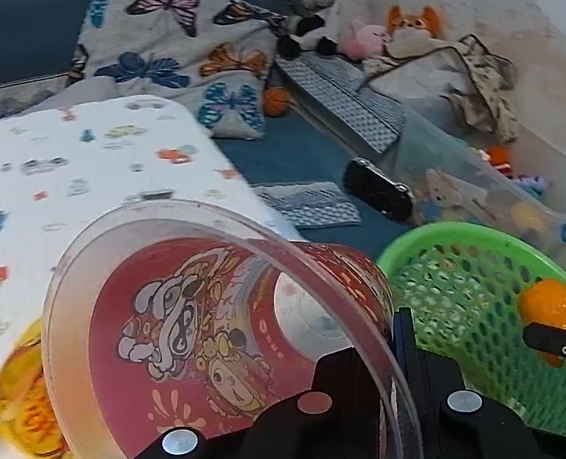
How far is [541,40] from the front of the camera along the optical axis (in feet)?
2.64

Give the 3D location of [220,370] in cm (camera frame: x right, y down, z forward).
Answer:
(-2.4, 4.9, 14.6)

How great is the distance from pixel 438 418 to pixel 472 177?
2.512 ft

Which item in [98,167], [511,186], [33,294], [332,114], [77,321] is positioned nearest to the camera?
[77,321]

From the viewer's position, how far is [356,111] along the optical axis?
1076 millimetres

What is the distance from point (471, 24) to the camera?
3.151 ft

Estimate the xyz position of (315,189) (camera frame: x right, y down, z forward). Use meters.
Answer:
(0.074, -0.092, 0.986)

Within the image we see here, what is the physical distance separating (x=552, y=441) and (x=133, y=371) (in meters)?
0.12

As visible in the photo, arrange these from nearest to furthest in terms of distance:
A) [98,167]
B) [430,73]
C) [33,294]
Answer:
[33,294]
[98,167]
[430,73]

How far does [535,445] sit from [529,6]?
108.1 centimetres

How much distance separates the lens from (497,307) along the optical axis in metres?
0.47

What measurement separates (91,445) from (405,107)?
2.777 ft

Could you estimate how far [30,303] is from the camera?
0.933 feet

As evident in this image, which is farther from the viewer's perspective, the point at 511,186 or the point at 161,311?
the point at 511,186

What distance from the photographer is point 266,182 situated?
0.99 meters

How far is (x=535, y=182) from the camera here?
838 millimetres

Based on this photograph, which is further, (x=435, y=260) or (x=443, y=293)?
(x=443, y=293)

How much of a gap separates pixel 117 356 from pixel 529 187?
0.93 meters

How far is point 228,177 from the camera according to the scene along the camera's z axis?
0.45 meters

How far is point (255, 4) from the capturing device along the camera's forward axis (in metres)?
1.23

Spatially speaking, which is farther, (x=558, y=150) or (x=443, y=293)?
(x=558, y=150)

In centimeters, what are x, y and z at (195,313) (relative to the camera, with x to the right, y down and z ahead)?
(-3.1, 2.8, 14.4)

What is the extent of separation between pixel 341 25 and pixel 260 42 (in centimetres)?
24.4
